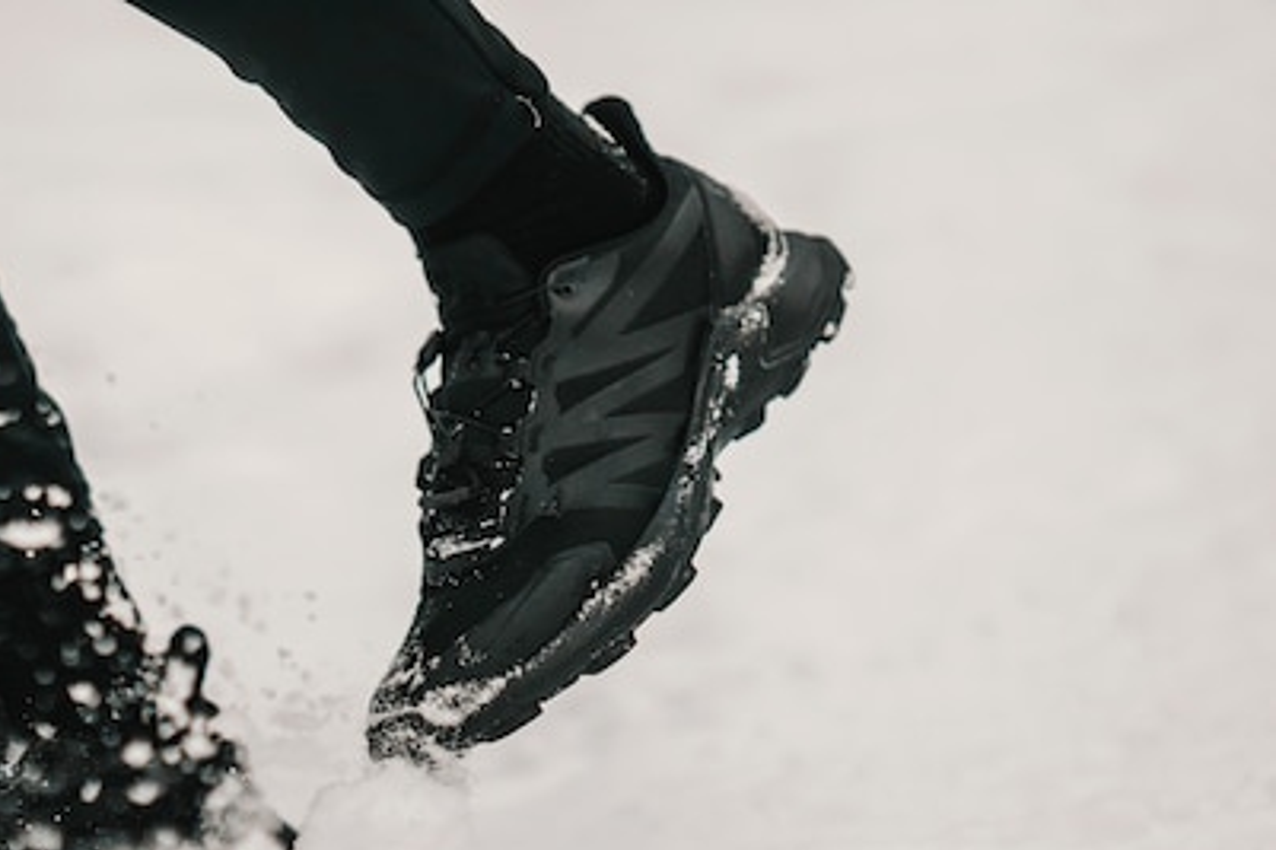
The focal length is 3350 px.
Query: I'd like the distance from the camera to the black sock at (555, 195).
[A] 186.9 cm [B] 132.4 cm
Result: B
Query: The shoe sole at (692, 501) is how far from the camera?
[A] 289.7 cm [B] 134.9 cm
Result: B
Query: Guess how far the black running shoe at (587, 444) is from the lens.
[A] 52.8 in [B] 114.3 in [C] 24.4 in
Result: A
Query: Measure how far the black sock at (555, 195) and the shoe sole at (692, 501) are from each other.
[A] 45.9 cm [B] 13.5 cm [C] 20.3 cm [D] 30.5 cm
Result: B
